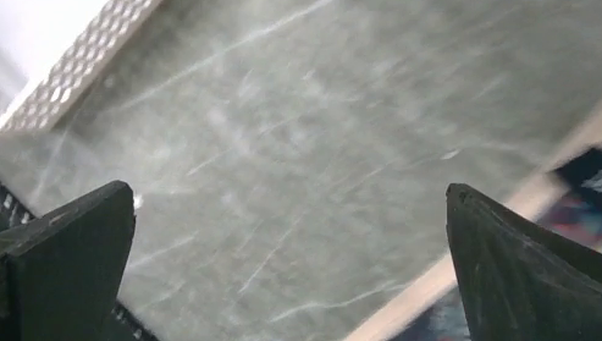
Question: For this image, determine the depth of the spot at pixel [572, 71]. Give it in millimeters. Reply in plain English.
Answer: The z-distance from the camera to the spot at pixel [572, 71] is 402 mm.

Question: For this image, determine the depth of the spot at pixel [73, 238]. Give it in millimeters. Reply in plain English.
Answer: From the viewpoint of this photo, the spot at pixel [73, 238] is 113 mm away.

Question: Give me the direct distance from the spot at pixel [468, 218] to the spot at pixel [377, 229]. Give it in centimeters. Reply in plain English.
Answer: The straight-line distance between the spot at pixel [468, 218] and the spot at pixel [377, 229] is 31 cm.

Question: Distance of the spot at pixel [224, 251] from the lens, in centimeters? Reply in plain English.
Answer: The distance between the lens and the spot at pixel [224, 251] is 45 cm.

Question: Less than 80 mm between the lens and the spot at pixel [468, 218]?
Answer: no

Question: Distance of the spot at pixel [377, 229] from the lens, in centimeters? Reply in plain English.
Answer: The distance from the camera to the spot at pixel [377, 229] is 43 cm.

